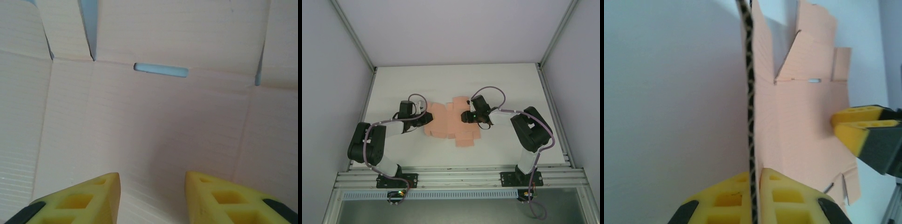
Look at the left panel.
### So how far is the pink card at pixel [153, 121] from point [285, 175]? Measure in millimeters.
roughly 62 mm

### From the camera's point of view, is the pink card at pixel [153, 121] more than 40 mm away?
yes

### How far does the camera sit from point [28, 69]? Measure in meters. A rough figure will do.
roughly 0.16 m

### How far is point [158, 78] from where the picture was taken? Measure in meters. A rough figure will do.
roughly 0.10 m

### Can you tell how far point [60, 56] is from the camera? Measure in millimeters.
roughly 138 mm

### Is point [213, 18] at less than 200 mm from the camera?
yes

